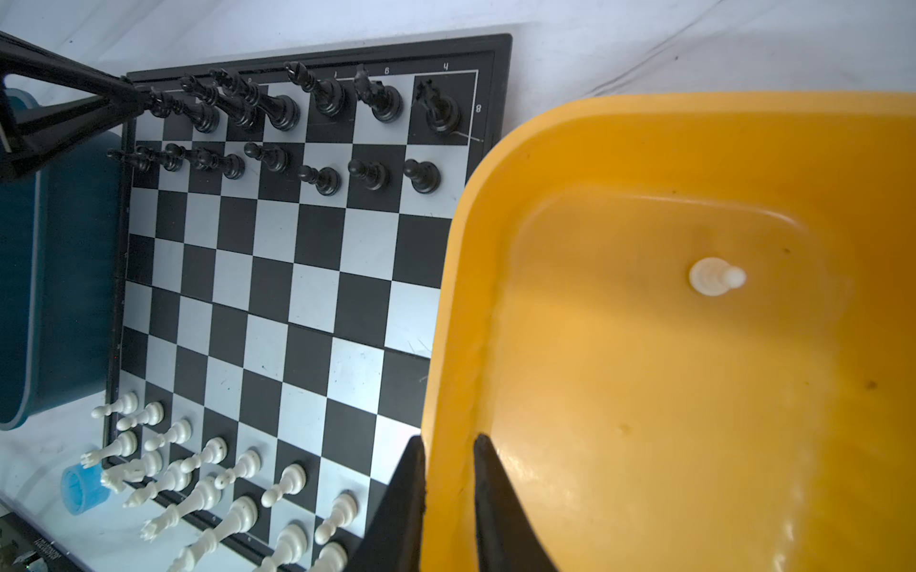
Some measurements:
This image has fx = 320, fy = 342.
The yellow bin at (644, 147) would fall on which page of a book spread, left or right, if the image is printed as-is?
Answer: right
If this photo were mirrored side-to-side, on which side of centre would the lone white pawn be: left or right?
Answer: left
